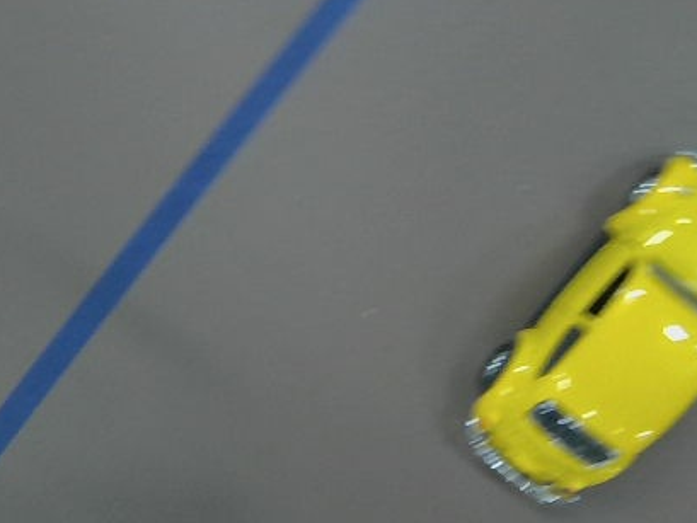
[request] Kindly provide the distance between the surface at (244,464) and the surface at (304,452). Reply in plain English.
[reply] Roughly 21 mm in a straight line.
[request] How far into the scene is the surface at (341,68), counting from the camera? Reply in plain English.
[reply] That's 268 mm.
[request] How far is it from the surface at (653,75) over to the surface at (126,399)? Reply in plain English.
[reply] About 209 mm apart.
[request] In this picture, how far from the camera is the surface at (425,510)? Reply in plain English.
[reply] The camera is 277 mm from the surface at (425,510).
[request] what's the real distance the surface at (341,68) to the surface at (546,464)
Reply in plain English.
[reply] About 150 mm, straight-line.
